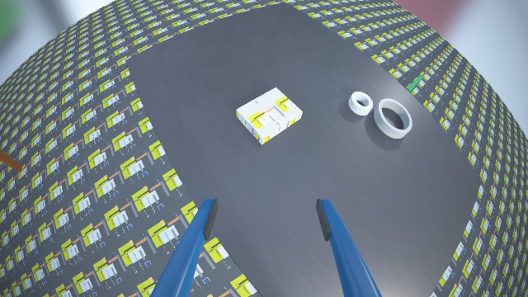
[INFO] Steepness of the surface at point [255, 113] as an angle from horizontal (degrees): 0
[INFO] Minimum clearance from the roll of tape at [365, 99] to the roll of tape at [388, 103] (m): 0.01
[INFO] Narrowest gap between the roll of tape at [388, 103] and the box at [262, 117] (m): 0.17
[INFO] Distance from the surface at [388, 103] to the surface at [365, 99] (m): 0.06
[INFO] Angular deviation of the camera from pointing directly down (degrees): 28
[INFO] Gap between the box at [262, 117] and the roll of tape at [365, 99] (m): 0.12
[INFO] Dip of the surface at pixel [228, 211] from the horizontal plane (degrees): 0
